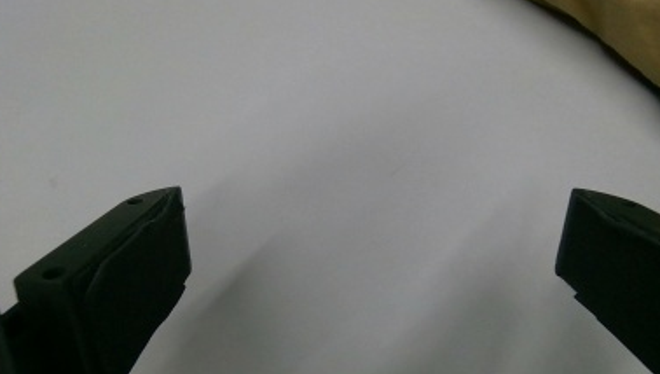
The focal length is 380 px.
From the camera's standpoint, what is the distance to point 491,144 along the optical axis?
0.132 m

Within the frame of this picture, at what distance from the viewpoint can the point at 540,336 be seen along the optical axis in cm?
10.2

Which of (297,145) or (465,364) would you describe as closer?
(465,364)

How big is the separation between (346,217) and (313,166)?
0.072 feet

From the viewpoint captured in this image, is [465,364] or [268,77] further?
[268,77]

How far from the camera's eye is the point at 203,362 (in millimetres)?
102

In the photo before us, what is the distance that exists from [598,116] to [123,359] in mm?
163

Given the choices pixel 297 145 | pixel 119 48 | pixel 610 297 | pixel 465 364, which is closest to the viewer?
pixel 610 297

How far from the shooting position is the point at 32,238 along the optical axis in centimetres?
12.0

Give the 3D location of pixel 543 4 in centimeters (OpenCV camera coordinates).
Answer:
(9.5, -8.1, 16.5)

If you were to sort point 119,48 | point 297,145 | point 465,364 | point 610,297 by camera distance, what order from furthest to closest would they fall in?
point 119,48 → point 297,145 → point 465,364 → point 610,297

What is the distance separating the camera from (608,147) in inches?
5.13

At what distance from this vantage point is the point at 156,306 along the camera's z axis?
73 mm

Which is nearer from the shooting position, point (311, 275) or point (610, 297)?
point (610, 297)

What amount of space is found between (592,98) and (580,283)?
9.6cm

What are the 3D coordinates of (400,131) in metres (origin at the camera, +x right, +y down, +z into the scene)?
(0.025, -0.020, 0.136)

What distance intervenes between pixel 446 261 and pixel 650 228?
5.5cm

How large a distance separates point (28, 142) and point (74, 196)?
3.1 centimetres

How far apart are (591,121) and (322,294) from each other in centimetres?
11.6

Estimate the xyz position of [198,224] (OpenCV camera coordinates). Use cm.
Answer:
(-4.2, 1.2, 12.1)

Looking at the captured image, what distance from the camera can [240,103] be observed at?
0.471ft

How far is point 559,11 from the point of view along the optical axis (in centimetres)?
16.3

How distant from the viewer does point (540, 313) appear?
0.105 metres
